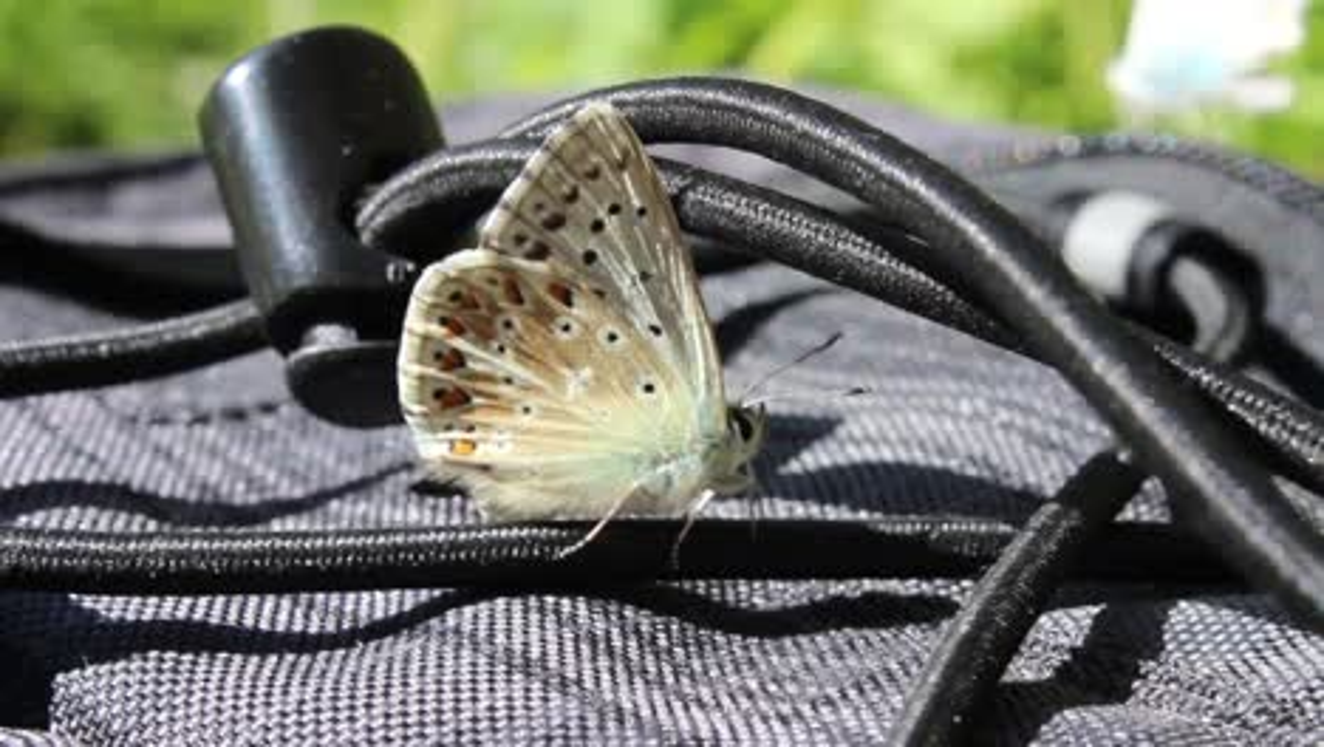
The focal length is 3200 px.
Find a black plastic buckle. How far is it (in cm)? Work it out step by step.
Pixel: (309, 199)
Edge pixels: (306, 32), (338, 423)
Span in pixels = √((338 − 306)² + (423 − 32)²) = 392 px
True span ≈ 2.1 cm
Distance from the camera = focal length × true span / span in pixels = 3200 × 2.1 / 392 = 17.1 cm
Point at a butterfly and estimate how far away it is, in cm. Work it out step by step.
Pixel: (575, 349)
Edge pixels: (558, 128), (592, 530)
Span in pixels = √((592 − 558)² + (530 − 128)²) = 403 px
True span ≈ 1.9 cm
Distance from the camera = focal length × true span / span in pixels = 3200 × 1.9 / 403 = 15.1 cm
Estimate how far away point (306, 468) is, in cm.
17.5
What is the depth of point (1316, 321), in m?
0.185
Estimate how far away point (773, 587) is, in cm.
15.5
